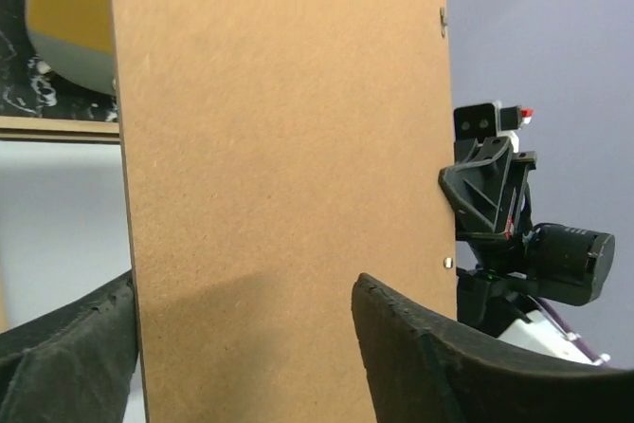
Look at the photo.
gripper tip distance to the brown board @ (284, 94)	90 millimetres
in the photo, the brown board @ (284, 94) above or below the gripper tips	above
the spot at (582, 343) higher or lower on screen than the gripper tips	lower
